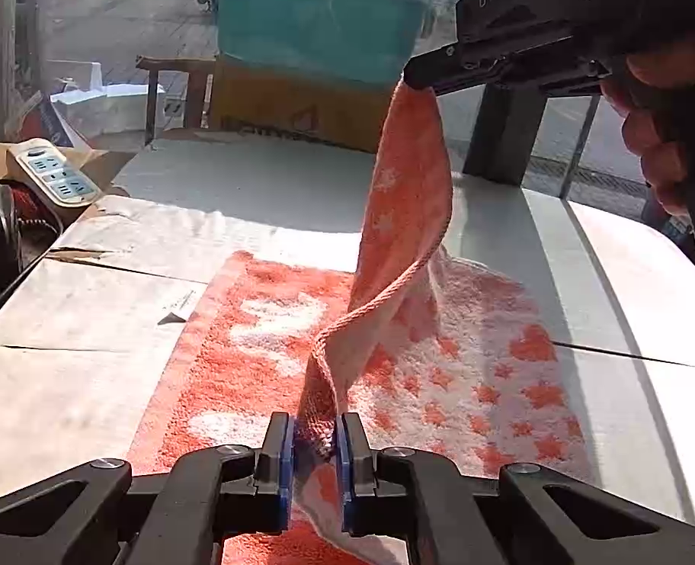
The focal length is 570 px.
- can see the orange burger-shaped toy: No
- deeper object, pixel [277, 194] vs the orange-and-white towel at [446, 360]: Pixel [277, 194]
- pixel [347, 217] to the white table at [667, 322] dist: 12.2 inches
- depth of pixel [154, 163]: 21.0 inches
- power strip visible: Yes
